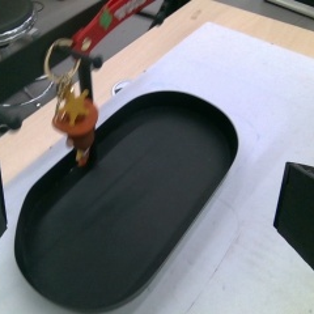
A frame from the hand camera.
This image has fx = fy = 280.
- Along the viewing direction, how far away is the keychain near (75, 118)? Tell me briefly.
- That's 9.1 inches.
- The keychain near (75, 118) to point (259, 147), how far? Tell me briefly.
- It's about 10.3 inches.
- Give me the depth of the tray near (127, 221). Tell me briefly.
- About 12.1 inches from the camera.
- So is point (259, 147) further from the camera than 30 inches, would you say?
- nope
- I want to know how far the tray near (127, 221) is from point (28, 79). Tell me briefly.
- Around 7.3 inches, point to point.
